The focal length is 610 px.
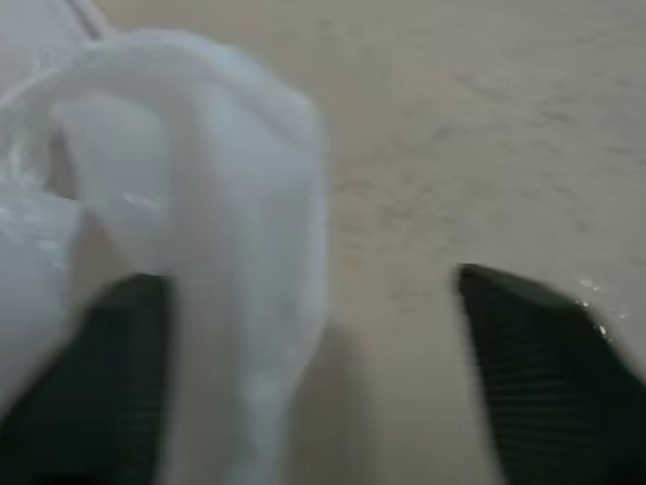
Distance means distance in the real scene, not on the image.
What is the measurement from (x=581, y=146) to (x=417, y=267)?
0.169ft

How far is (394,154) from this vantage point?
0.137m

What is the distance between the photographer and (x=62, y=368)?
0.221 ft

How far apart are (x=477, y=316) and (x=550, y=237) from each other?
0.047 m

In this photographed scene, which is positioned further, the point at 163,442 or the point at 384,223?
the point at 384,223

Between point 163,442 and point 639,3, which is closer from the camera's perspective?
point 163,442

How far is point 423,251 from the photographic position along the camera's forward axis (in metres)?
0.131

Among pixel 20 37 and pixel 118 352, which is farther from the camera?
pixel 20 37

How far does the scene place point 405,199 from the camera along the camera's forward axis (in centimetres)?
13.4

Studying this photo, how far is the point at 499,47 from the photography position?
152mm

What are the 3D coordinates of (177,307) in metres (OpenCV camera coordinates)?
(-0.025, 0.011, 0.105)

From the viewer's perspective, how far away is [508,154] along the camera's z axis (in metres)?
0.143

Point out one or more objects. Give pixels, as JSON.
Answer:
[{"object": "bag", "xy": [213, 209]}]

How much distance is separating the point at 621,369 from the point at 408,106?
3.30 inches

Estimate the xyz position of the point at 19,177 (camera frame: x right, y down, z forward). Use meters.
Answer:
(-0.058, -0.013, 0.112)

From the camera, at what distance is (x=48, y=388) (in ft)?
0.215

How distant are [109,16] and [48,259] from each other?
58 mm

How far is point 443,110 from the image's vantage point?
0.471 ft
